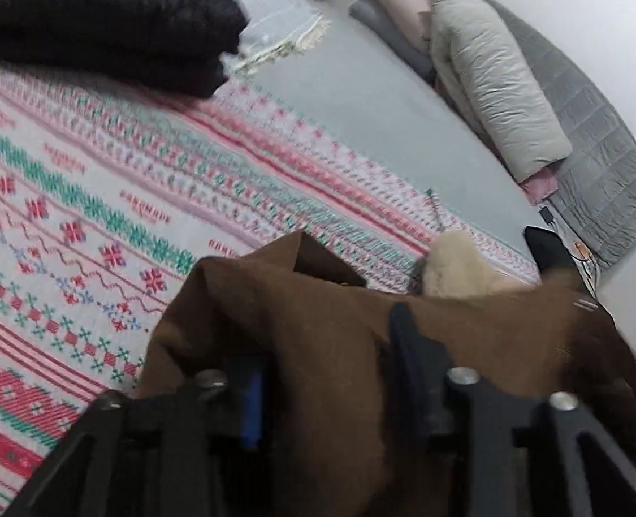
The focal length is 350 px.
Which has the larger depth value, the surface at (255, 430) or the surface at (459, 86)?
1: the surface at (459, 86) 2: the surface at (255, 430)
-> 1
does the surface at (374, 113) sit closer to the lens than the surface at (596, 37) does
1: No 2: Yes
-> 2
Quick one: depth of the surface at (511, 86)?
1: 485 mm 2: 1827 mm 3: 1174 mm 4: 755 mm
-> 3
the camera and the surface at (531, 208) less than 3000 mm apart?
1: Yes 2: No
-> 1
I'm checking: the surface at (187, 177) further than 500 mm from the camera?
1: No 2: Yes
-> 1
